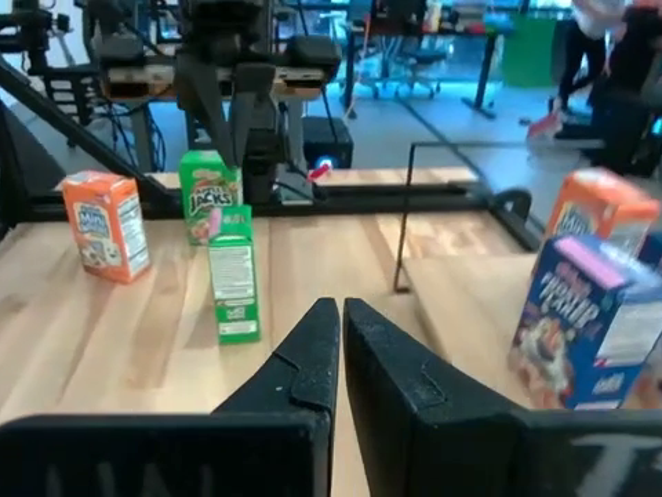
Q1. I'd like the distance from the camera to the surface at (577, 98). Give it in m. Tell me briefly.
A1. It's 3.600 m away.

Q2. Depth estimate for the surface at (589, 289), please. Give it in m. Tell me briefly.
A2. Depth: 0.288 m.

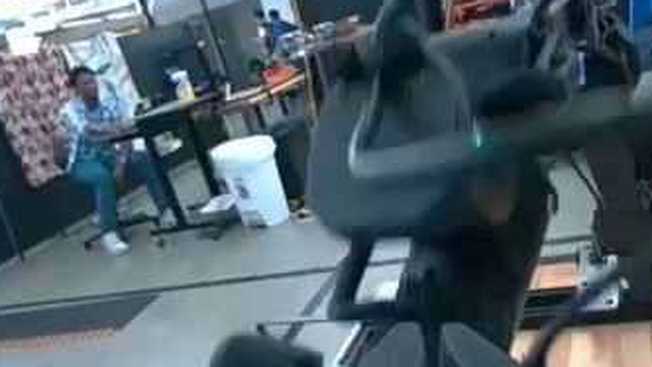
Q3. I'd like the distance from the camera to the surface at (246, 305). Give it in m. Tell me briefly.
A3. It's 3.318 m away.

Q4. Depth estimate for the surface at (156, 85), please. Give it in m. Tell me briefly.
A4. Depth: 4.490 m.

